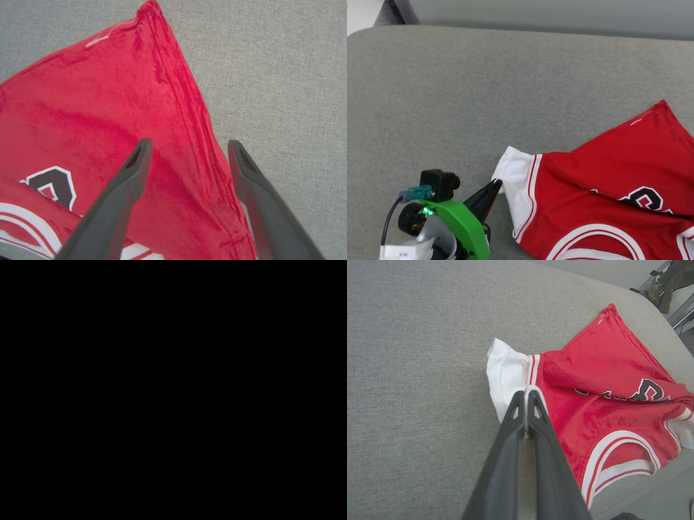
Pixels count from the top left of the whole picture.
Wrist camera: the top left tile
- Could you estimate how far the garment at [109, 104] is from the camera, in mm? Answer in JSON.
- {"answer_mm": 201}
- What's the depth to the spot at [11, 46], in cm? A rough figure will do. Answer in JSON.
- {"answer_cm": 22}
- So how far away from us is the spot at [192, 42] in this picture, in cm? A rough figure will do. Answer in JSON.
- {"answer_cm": 20}
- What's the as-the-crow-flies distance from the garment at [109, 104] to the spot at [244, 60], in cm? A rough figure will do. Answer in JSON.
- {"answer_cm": 15}
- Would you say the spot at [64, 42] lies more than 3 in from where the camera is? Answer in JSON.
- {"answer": true}
